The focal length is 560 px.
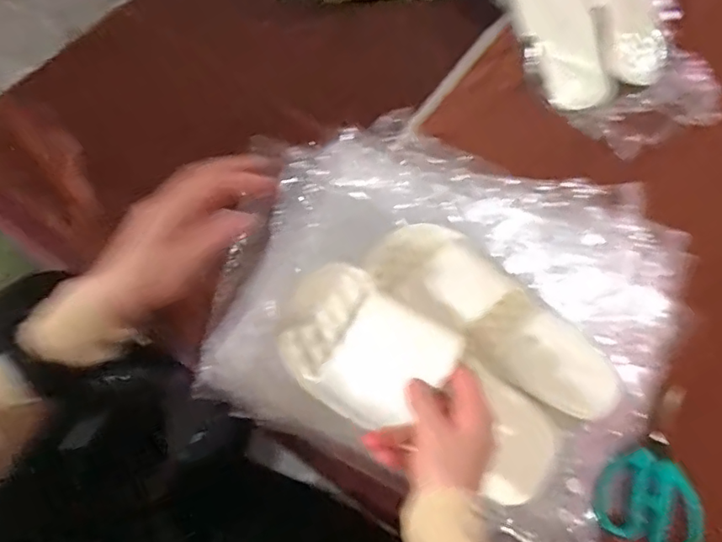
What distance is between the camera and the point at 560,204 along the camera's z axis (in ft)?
1.932

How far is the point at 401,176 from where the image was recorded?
63.2 cm

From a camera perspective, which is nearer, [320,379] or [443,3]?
[320,379]

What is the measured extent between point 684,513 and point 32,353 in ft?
1.806

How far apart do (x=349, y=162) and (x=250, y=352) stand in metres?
0.234

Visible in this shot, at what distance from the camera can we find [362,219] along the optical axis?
60.8 centimetres

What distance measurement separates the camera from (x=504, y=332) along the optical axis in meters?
0.556

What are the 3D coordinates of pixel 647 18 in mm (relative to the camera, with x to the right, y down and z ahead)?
(394, -348, 765)

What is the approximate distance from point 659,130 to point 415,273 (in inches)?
15.55

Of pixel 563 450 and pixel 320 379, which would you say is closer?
pixel 320 379

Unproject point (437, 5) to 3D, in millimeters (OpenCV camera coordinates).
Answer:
(110, -384, 805)

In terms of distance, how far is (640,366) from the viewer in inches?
21.77

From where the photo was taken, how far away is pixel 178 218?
397mm

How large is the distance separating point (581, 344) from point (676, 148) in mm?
318

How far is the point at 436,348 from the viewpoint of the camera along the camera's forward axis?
458 mm

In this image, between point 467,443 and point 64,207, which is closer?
point 467,443

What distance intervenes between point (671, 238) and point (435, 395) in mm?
307

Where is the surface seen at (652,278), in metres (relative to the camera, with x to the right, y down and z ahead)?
(0.285, 0.008, 0.544)

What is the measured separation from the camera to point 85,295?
1.286 feet

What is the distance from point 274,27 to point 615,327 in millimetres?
624

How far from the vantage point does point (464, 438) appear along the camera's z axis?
1.308 feet

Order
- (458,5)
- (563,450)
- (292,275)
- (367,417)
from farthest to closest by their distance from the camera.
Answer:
1. (458,5)
2. (292,275)
3. (563,450)
4. (367,417)

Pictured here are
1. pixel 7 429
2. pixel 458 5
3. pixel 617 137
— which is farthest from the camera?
pixel 458 5
